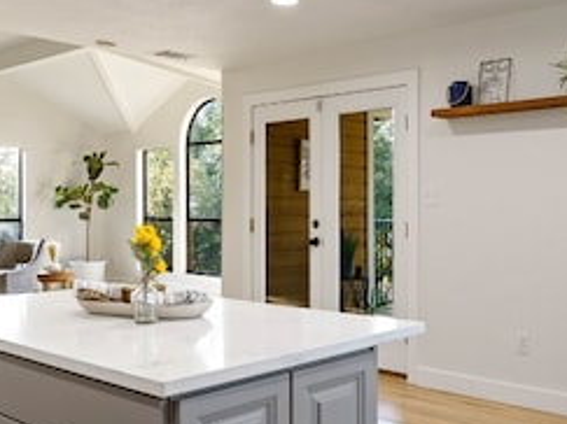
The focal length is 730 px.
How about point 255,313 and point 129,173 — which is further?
point 129,173

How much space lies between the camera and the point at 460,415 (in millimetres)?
4060

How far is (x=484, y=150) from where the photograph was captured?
4365 mm

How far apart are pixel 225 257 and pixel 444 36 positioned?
2.74 meters

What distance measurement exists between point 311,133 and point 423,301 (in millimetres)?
1558

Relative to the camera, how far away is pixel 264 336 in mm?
1861

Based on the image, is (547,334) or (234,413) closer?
(234,413)

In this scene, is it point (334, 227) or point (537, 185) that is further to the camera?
point (334, 227)

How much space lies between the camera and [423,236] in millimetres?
4737

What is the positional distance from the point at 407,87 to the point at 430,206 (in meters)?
0.81

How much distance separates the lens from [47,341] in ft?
6.21

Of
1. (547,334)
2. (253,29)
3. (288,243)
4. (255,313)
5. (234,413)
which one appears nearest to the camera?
(234,413)

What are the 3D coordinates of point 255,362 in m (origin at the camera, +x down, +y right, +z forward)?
(0.32, -0.05, 1.58)

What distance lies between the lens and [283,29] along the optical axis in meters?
4.80

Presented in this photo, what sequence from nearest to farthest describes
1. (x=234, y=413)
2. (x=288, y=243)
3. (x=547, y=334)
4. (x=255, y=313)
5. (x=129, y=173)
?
(x=234, y=413) < (x=255, y=313) < (x=547, y=334) < (x=288, y=243) < (x=129, y=173)

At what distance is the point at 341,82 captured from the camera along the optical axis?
5.21 meters

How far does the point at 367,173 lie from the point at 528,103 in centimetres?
144

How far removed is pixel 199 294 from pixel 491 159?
2.58 metres

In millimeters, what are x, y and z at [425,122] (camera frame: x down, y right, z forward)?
(-589, 942, 4697)

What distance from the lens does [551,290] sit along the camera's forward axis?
4032 millimetres

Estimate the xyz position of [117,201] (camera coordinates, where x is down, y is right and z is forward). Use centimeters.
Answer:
(-15, -213, 1016)

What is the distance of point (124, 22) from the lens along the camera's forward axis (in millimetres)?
4711

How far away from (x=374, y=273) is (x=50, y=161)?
626cm
